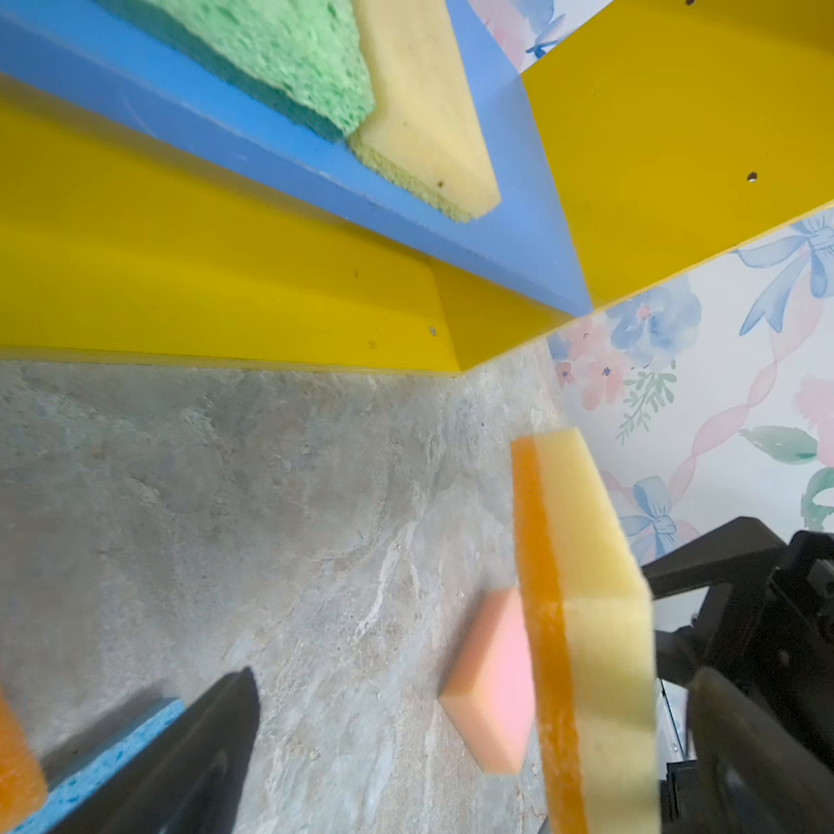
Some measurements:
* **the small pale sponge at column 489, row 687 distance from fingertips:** 9.9 in
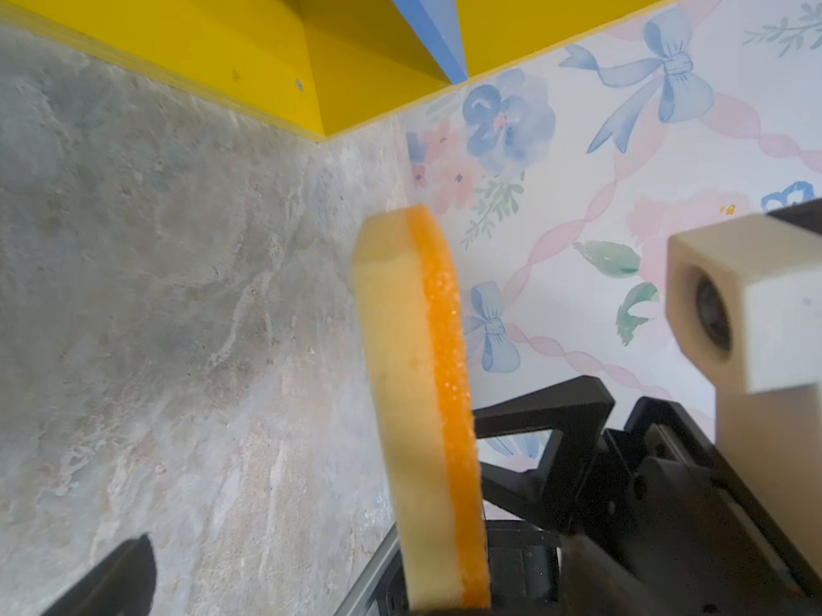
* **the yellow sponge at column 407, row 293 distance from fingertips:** 2.2 in
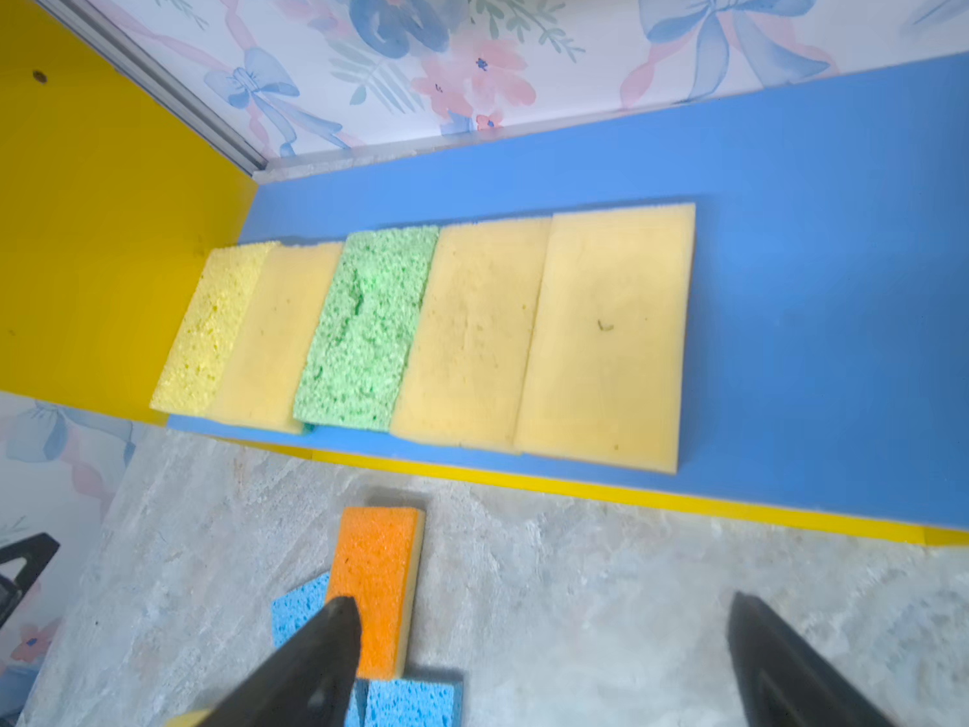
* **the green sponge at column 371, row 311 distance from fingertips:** 8.0 in
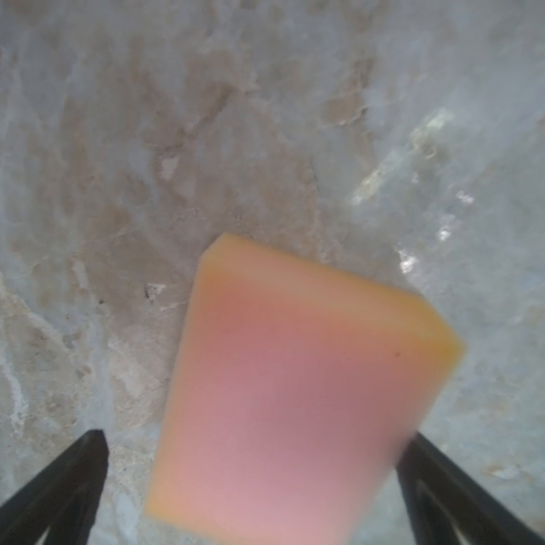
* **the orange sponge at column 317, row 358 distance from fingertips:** 1.5 in
